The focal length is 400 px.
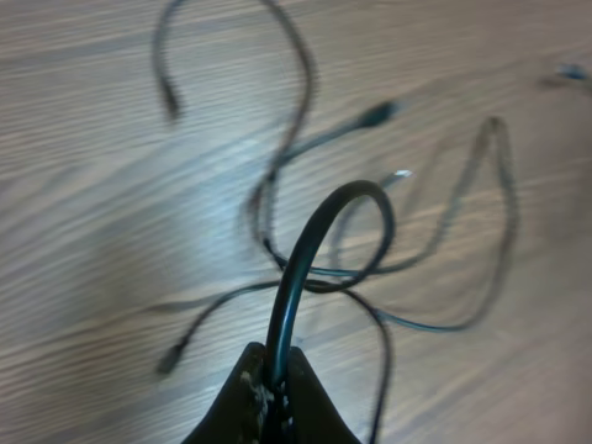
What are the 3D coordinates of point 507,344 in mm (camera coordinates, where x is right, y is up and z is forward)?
(212, -123, 408)

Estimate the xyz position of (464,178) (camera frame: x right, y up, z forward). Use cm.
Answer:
(16.6, 4.3, 40.2)

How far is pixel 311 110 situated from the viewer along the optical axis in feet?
1.185

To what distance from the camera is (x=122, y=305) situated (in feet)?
1.017

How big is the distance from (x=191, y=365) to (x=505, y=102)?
0.397 metres

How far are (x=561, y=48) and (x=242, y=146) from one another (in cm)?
37.2

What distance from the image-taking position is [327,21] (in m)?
0.369

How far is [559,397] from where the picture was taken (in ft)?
1.388

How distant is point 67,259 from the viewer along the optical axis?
0.986 ft

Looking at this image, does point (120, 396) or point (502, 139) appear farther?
point (502, 139)

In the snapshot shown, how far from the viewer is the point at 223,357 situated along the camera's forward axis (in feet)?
1.082

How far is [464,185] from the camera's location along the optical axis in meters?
0.402

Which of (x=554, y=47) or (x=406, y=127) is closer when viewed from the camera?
(x=406, y=127)

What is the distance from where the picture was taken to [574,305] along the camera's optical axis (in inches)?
17.05

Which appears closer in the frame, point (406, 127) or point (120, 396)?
point (120, 396)

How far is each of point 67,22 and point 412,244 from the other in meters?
0.350

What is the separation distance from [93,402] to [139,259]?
0.377ft
